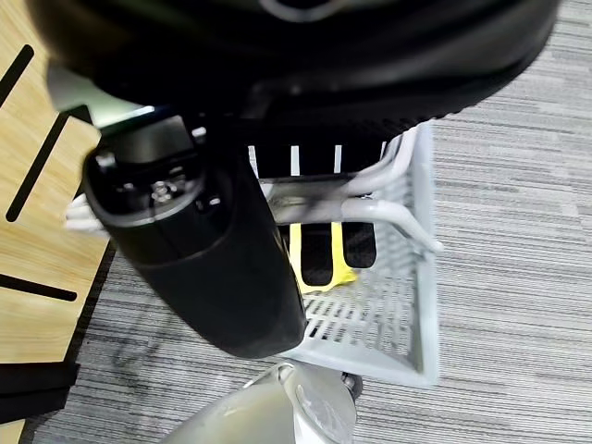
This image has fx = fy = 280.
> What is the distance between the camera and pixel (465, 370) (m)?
Looks like 0.551 m.
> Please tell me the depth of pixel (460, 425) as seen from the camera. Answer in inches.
I'd say 20.3 in.
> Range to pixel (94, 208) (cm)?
Approximately 5.3 cm.
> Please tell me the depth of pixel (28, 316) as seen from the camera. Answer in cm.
Looks like 43.2 cm.
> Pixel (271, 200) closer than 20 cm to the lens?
Yes.
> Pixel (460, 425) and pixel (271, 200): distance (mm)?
roughly 630 mm
